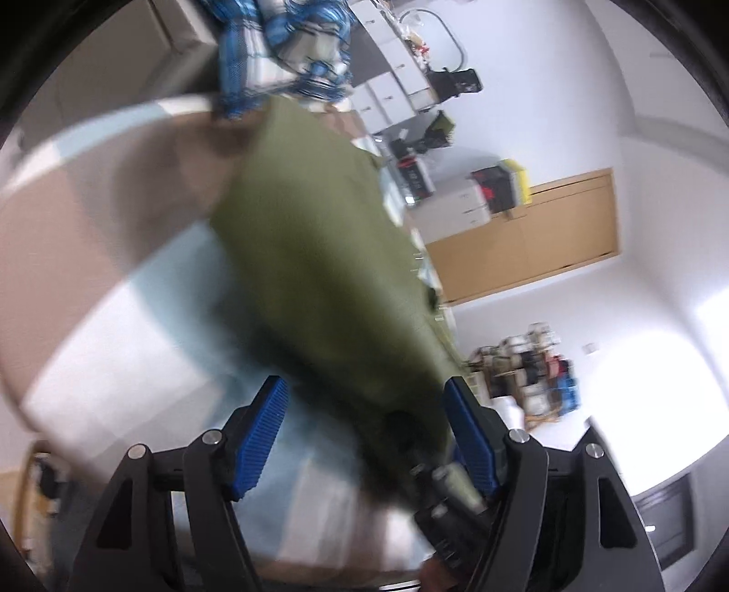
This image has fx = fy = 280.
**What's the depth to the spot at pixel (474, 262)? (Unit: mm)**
2398 mm.

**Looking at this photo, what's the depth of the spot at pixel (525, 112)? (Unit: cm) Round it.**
145 cm.

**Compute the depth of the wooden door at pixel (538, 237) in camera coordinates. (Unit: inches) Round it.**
83 in.

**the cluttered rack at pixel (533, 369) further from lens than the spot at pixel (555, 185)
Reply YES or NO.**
NO.

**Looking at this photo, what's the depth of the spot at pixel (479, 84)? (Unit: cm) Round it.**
118 cm.

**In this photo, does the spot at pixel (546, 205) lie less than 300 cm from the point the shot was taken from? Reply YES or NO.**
YES.

